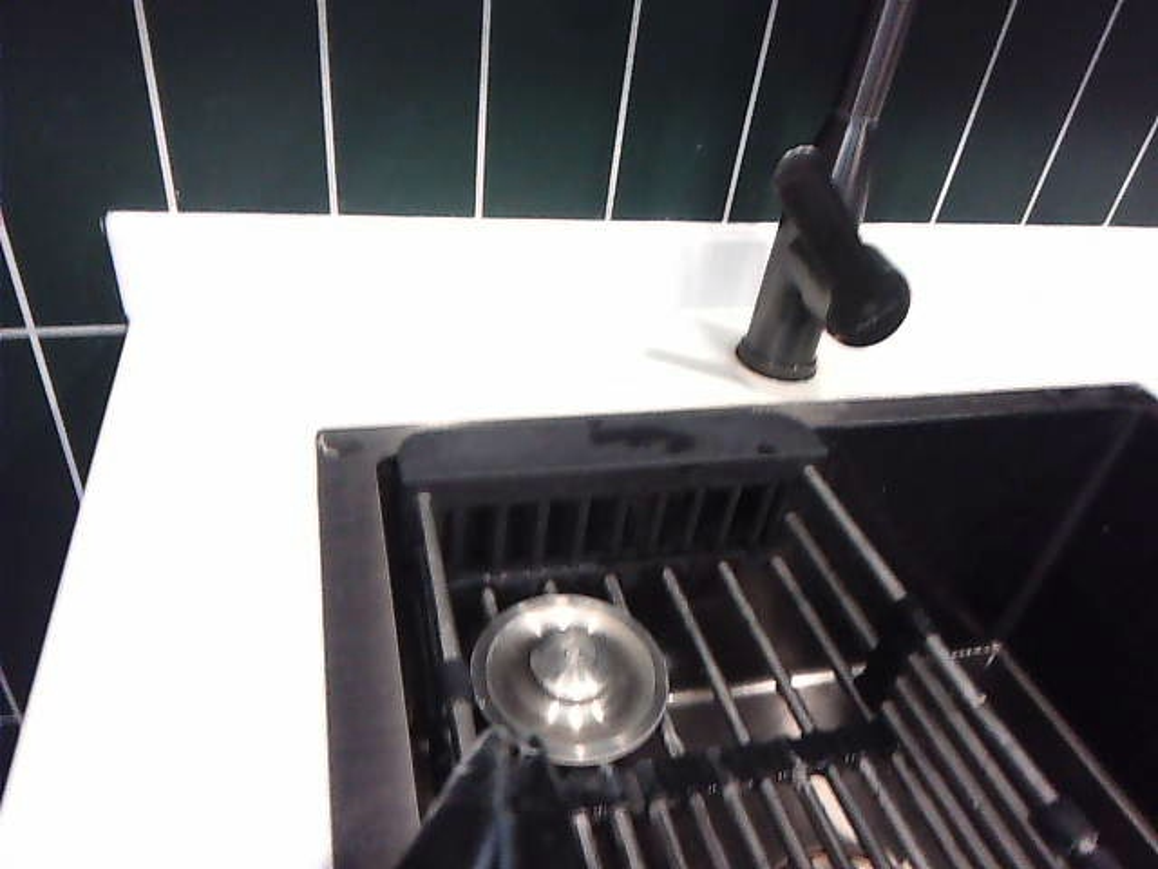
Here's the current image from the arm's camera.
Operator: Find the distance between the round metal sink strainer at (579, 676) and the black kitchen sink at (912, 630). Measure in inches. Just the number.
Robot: 5
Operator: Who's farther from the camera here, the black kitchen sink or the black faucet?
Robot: black faucet
